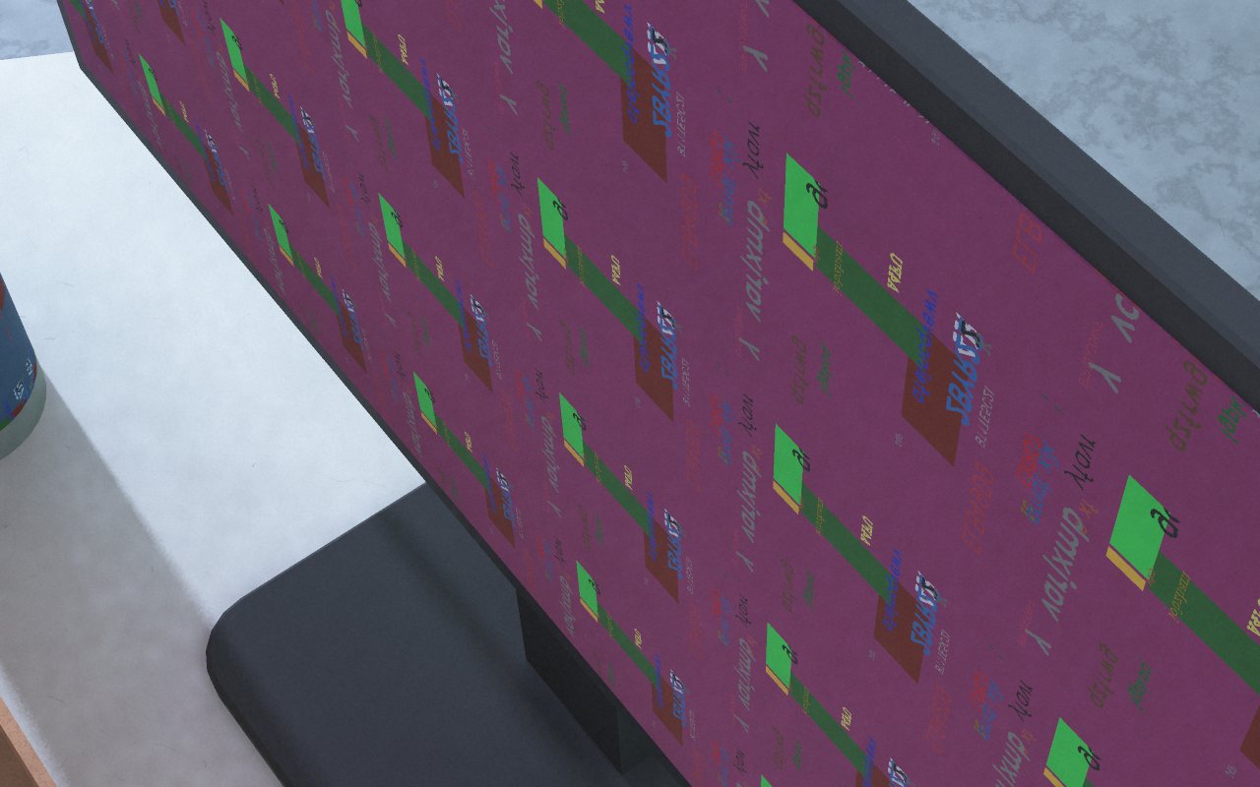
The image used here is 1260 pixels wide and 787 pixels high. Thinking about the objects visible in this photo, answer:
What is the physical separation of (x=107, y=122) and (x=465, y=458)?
349 millimetres

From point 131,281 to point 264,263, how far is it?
164 millimetres

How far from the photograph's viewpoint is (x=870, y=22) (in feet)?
1.062

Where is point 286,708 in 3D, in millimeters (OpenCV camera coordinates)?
(-117, 107, 750)

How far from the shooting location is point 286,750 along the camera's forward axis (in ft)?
2.433

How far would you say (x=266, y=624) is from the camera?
0.769 meters

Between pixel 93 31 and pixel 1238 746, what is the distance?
0.528 m

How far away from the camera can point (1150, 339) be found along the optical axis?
30.4cm

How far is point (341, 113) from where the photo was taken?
565 millimetres

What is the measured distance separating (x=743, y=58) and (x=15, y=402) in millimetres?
517

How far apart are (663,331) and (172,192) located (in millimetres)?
485

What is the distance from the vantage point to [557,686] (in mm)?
741

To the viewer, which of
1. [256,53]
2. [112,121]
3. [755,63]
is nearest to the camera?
[755,63]

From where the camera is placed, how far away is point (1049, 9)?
178.1cm

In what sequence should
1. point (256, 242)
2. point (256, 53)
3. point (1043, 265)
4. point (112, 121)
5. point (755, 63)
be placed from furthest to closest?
point (112, 121)
point (256, 242)
point (256, 53)
point (755, 63)
point (1043, 265)

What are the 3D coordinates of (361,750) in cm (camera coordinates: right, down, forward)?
(-9.0, 12.0, 74.1)

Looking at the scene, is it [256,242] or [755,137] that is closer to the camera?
[755,137]

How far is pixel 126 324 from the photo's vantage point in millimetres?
859

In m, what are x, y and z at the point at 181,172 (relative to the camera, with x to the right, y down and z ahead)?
(-0.154, -0.076, 0.757)

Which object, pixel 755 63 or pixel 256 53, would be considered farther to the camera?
pixel 256 53

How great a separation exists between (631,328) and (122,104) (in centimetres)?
36.6

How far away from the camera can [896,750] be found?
1.552ft

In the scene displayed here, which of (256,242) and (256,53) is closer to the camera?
(256,53)
